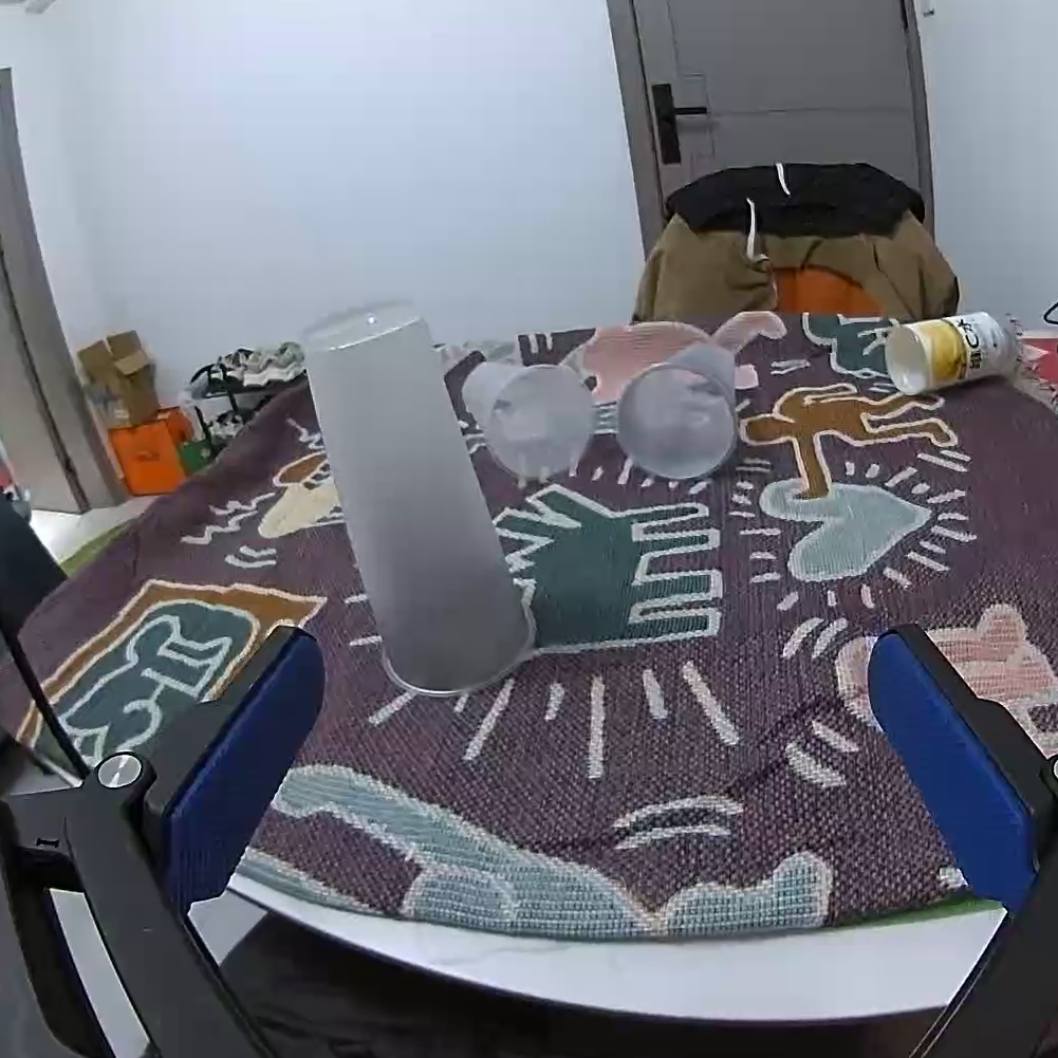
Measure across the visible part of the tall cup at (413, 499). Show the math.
Real span ≈ 6.5 cm
Edge pixels: (345, 520), (478, 480)
Span in pixels = √((478 − 345)² + (520 − 480)²) = 139 px
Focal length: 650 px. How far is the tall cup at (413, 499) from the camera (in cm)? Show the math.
Depth = focal length × real span / span in pixels = 650 × 6.5 / 139 = 30.4 cm
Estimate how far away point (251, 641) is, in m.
0.36
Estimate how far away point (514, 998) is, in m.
0.17
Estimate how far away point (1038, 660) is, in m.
0.25
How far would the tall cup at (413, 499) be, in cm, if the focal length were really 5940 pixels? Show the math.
Depth = focal length × real span / span in pixels = 5940 × 6.5 / 139 = 277.8 cm
